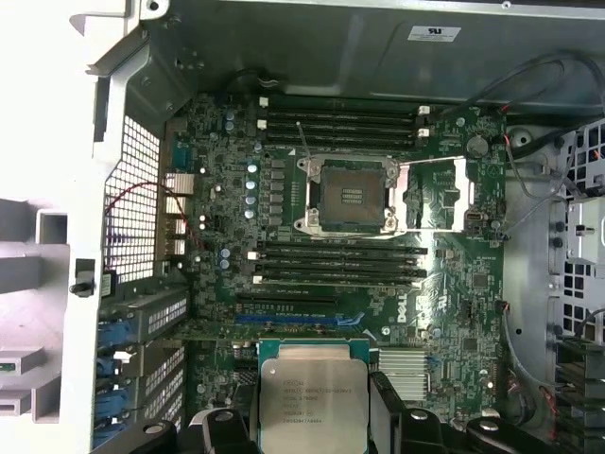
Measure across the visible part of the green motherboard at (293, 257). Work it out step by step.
True size ~ 30.4 cm
Edge pixels: (168, 255), (502, 261)
Size in the image = sqrt((502 - 168)**2 + (261 - 255)**2) = 334 px
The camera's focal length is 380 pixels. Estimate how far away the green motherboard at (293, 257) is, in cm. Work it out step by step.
Depth = focal length * true size / size in the image = 380 * 30.4 / 334 = 34.6 cm
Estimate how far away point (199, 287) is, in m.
0.339
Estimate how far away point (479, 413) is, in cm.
34.0
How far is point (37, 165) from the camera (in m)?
0.358
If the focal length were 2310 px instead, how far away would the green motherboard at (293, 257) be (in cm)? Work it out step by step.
Depth = focal length * true size / size in the image = 2310 * 30.4 / 334 = 210.3 cm
